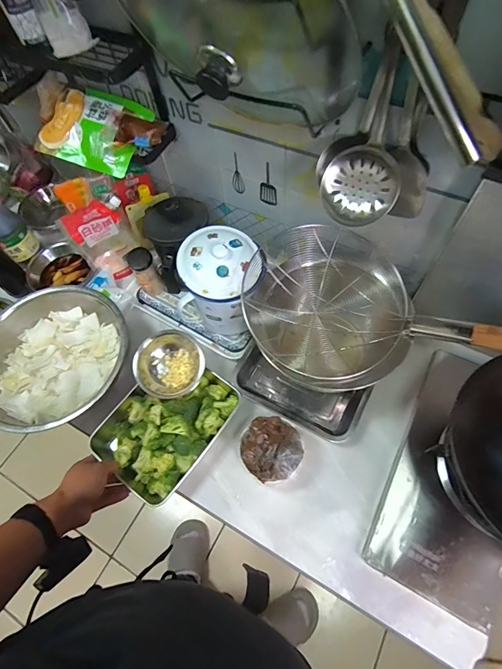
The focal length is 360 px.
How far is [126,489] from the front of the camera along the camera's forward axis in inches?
24.77

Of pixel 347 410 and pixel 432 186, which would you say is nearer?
pixel 432 186

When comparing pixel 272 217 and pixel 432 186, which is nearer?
pixel 432 186

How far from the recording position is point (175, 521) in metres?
1.254

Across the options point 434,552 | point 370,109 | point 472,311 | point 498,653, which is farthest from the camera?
point 472,311

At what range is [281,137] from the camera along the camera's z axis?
590 millimetres

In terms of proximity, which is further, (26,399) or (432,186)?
(26,399)

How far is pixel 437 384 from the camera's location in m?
0.718

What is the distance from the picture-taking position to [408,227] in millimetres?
615

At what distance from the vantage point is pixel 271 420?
64.5 centimetres

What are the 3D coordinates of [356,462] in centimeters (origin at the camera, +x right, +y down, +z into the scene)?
(19.6, 23.8, 66.5)

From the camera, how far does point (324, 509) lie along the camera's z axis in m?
0.630

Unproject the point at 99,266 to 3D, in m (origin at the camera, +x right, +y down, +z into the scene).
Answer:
(-0.359, -0.162, 0.848)

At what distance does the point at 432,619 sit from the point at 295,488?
271 mm

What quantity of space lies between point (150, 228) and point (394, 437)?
65.3cm

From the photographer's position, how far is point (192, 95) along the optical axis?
1.778ft

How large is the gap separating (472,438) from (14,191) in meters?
1.238

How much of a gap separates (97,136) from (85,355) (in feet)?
1.425

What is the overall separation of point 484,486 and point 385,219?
48.0cm

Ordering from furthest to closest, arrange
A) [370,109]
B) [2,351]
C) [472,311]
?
[2,351]
[472,311]
[370,109]

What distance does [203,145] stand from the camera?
2.321 ft

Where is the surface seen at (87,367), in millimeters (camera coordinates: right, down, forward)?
(-345, 70, 754)

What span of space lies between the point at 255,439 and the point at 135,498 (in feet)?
2.967
